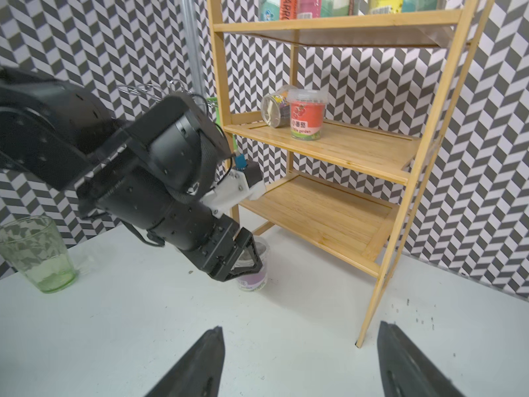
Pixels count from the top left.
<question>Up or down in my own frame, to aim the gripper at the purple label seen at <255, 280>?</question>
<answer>down</answer>
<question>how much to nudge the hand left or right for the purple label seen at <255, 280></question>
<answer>left: 5.7 cm</answer>
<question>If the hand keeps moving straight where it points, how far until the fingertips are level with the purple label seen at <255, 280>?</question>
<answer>29.0 cm</answer>
